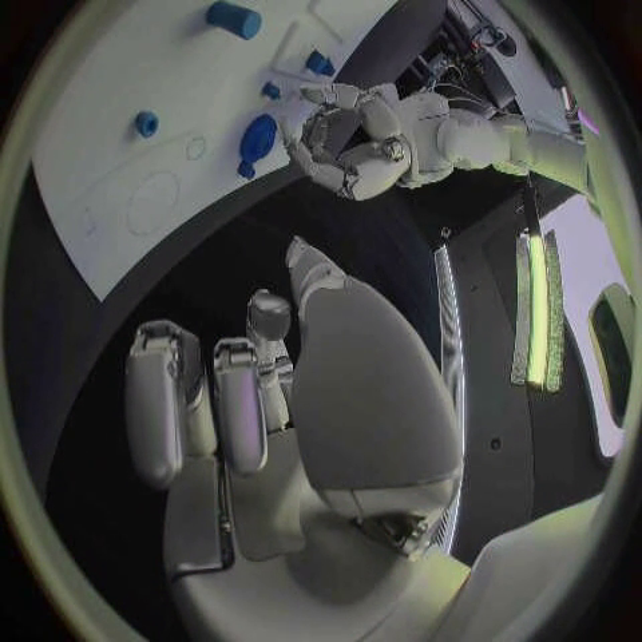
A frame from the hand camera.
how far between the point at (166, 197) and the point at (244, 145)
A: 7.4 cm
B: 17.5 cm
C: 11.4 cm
C
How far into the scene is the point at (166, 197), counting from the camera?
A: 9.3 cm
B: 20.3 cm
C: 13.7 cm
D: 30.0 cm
C
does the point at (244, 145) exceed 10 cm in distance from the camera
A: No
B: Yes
B
